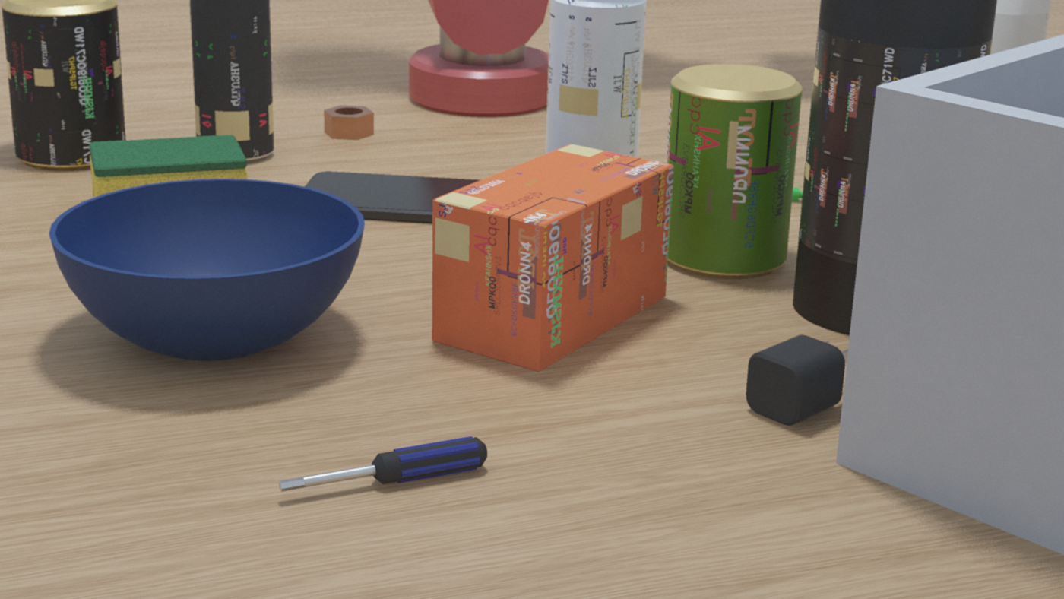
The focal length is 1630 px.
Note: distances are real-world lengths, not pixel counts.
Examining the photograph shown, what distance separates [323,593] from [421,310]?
11.30 inches

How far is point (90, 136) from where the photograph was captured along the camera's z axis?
42.63 inches

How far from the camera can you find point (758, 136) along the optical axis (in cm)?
89.8

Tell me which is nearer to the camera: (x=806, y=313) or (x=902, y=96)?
(x=902, y=96)

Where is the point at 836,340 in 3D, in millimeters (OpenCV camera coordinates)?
(159, 21, 851)

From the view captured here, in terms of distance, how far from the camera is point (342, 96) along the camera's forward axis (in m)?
1.295

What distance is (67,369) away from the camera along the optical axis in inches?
31.05

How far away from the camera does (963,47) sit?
0.802 meters

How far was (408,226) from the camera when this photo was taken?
1003 millimetres

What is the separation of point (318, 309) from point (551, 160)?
161 mm

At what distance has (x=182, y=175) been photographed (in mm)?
985

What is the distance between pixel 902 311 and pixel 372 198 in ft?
1.440

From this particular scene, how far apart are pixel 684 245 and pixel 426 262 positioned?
149 millimetres

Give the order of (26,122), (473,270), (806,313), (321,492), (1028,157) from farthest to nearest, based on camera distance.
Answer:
(26,122), (806,313), (473,270), (321,492), (1028,157)

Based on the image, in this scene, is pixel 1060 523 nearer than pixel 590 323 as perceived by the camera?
Yes

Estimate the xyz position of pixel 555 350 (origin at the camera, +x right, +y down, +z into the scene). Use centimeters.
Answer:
(1.2, 2.6, 81.0)

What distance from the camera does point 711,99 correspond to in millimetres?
893
